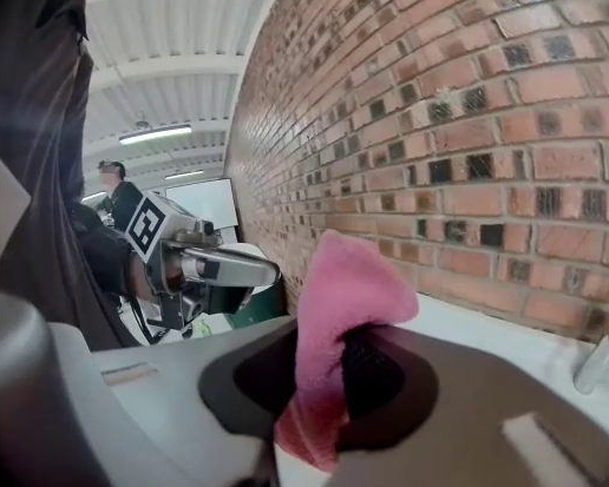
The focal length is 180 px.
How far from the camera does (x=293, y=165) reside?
33.37 inches

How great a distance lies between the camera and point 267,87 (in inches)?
36.17

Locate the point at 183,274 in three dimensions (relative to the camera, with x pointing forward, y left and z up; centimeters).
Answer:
(18.5, 13.9, -3.7)

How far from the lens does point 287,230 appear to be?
115.2cm

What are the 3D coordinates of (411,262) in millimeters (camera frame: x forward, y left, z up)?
(401, -266, -51)

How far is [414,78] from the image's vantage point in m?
0.242

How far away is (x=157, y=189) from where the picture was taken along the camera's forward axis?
4950mm

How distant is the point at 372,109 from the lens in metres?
0.365

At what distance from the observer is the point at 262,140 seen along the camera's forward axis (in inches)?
47.13

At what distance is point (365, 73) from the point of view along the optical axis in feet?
1.106

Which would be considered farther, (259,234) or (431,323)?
(259,234)

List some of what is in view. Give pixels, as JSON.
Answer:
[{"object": "cloth", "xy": [346, 281]}]

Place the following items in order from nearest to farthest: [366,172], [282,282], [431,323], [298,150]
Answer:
1. [431,323]
2. [366,172]
3. [298,150]
4. [282,282]

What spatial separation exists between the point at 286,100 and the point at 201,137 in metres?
4.413

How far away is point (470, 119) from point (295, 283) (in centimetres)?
124.5

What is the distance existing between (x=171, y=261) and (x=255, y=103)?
155.4 centimetres

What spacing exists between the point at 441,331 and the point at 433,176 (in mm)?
332

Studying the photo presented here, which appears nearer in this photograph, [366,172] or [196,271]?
[196,271]
